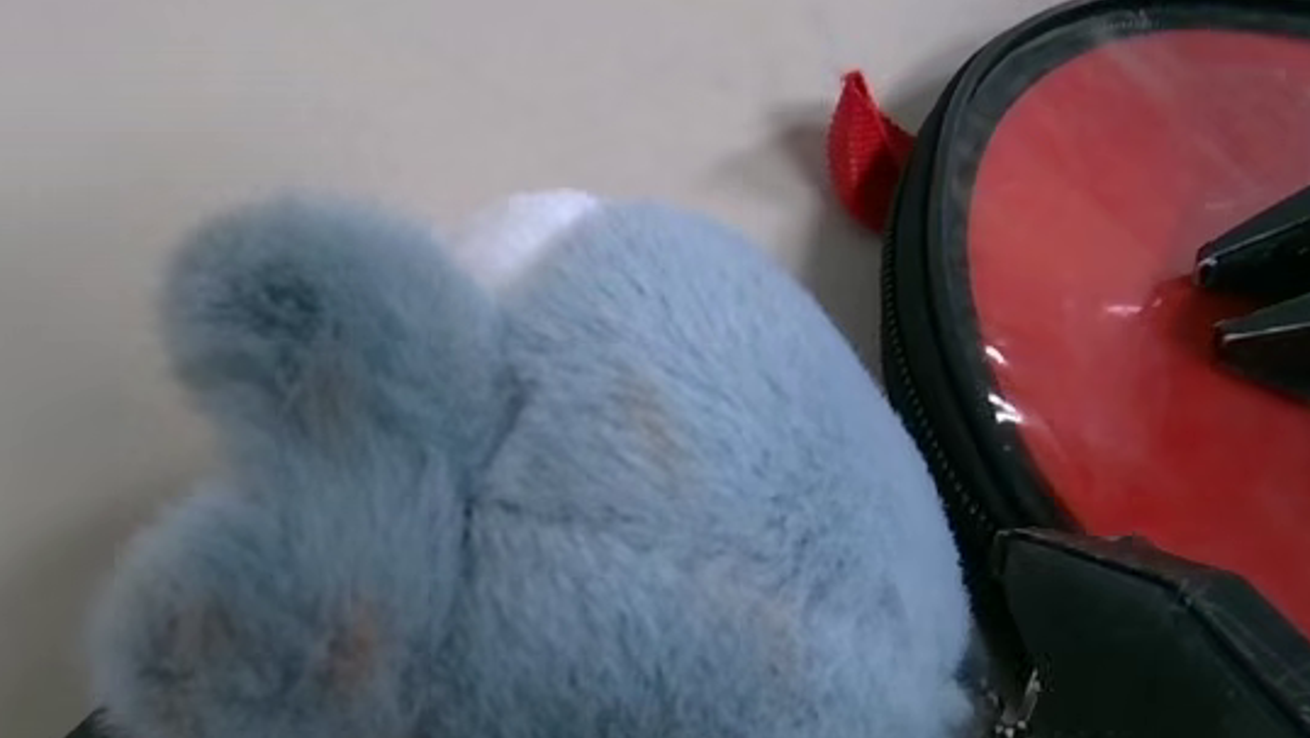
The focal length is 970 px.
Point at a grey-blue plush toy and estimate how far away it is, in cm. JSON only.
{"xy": [588, 607], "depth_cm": 6.4}
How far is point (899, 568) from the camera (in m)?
0.08
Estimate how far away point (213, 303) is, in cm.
6.1
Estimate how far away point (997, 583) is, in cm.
11.7
